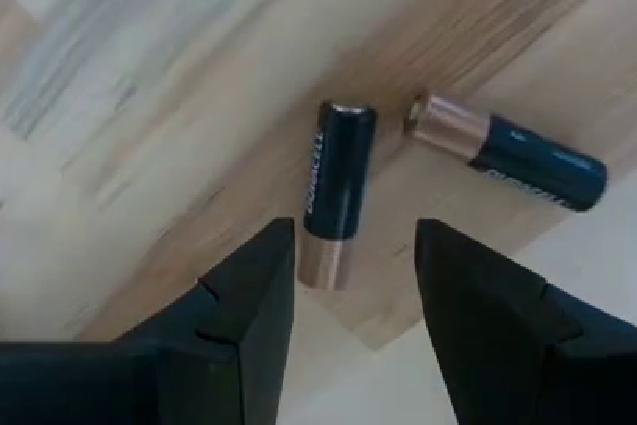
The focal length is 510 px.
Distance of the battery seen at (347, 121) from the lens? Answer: 4.7 inches
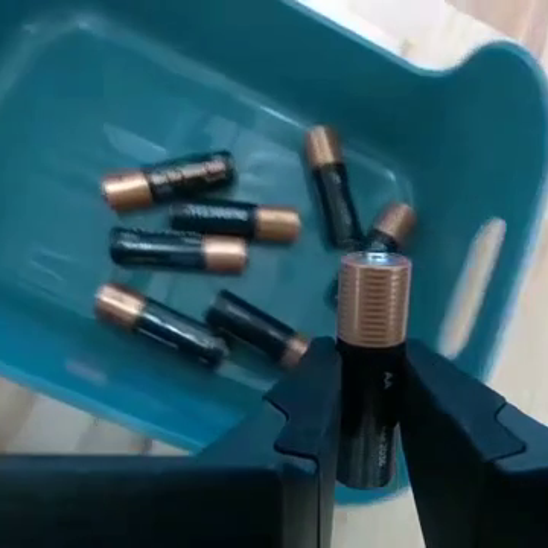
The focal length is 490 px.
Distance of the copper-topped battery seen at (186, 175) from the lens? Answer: 7.4 inches
